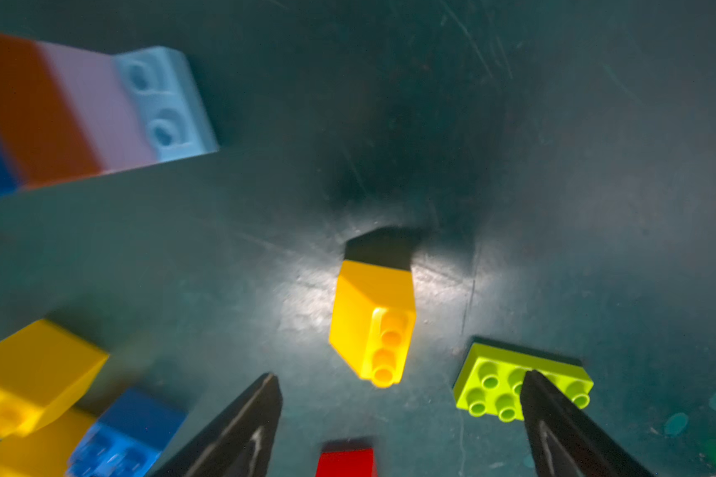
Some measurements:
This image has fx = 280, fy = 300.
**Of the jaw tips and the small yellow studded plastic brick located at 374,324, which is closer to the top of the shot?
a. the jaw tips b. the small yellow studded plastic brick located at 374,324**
b.

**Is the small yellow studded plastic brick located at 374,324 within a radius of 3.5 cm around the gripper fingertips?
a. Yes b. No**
a.

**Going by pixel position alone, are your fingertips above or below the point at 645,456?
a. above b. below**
a.

